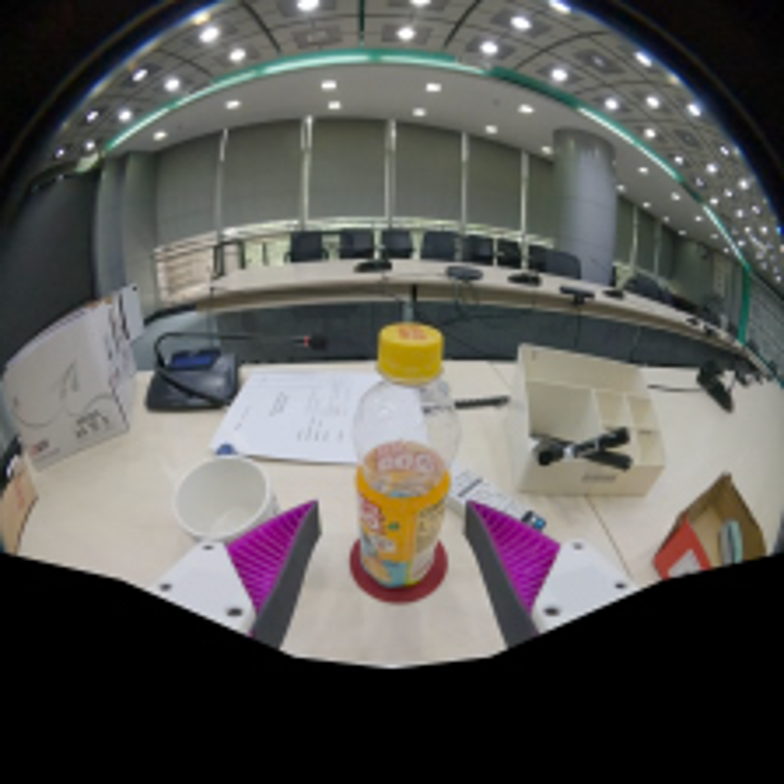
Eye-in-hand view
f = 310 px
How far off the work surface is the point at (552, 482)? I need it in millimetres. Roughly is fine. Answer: 22 mm.
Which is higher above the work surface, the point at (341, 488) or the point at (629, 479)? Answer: The point at (629, 479).
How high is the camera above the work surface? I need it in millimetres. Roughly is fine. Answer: 263 mm.
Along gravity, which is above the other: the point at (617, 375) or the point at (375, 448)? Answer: The point at (375, 448).
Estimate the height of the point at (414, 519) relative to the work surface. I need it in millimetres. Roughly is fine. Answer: 116 mm.
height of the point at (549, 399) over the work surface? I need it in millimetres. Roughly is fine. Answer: 73 mm.
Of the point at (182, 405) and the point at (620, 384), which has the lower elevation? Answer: The point at (182, 405).
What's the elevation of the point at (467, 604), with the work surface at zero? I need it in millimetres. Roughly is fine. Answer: 0 mm.
